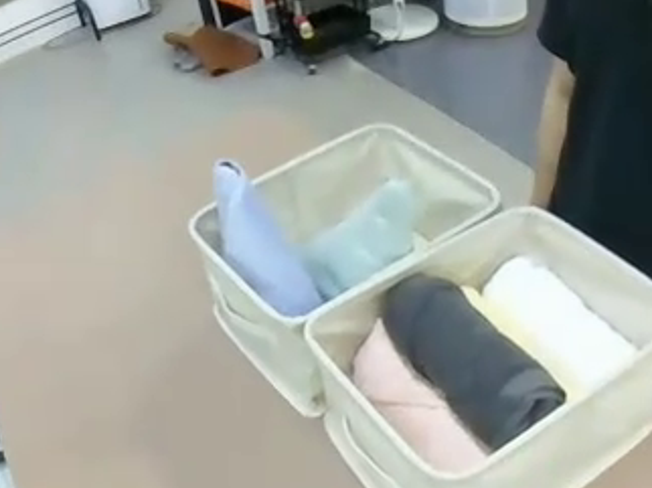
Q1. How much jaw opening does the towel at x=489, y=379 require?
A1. 7.1 cm

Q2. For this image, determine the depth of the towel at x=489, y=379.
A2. 58.0 cm

